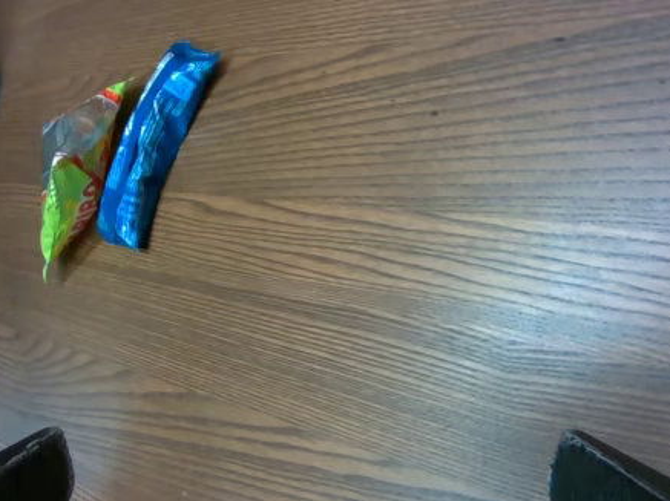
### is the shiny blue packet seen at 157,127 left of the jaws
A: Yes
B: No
A

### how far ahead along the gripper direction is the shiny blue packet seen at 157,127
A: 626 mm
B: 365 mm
B

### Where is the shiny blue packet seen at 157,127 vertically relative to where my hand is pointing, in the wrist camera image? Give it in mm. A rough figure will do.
Up 9 mm

